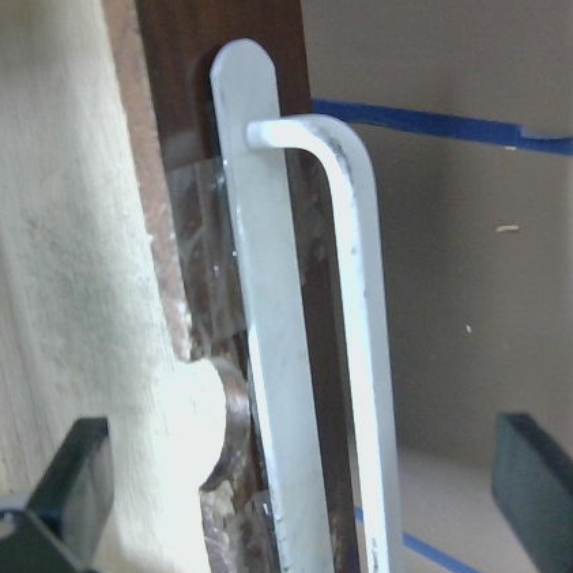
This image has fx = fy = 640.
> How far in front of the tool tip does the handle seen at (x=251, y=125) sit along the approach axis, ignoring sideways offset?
12 millimetres
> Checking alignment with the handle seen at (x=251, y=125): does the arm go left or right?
left
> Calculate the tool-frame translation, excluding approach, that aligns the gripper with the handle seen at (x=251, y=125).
13 millimetres to the left; 74 millimetres up
